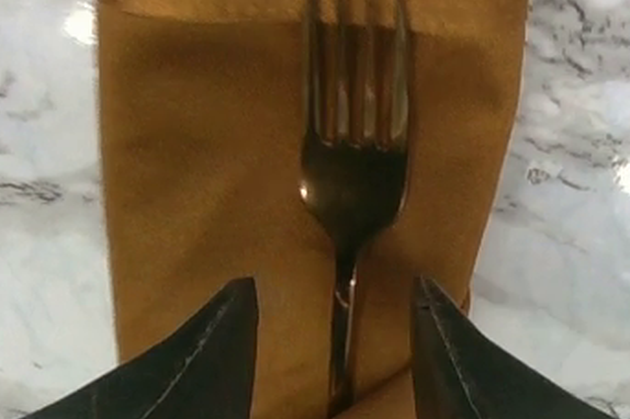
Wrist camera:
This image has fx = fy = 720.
Estimate how much forward motion is left before the fingertips come level with the fork at (353, 157). Use mm. No need to be exact. Number only.
20

How far across, left or right, is the fork at (353, 157) from the jaws (mm)? No need to be exact.
right: 5

